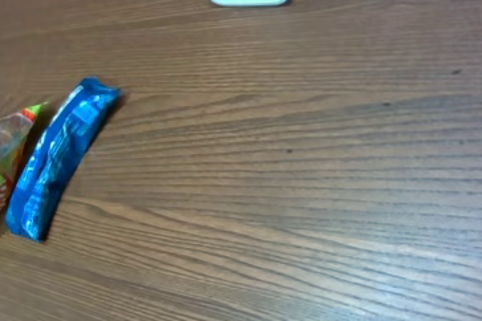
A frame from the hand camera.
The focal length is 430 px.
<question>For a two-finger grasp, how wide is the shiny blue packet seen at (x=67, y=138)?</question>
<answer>The shiny blue packet seen at (x=67, y=138): about 0.046 metres.</answer>
